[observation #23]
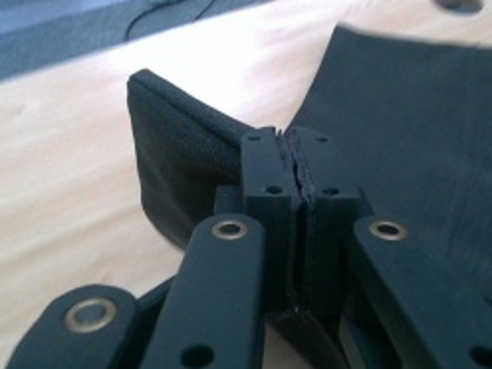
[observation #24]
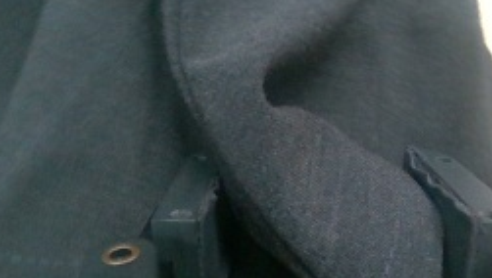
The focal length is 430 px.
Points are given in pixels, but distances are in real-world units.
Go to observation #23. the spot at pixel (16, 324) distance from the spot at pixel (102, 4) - 156.3 cm
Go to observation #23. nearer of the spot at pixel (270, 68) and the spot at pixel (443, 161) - the spot at pixel (443, 161)
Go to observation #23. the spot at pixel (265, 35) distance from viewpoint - 38.1 cm
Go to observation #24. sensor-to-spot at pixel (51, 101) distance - 12.3 cm
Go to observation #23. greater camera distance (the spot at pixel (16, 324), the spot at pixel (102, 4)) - the spot at pixel (102, 4)
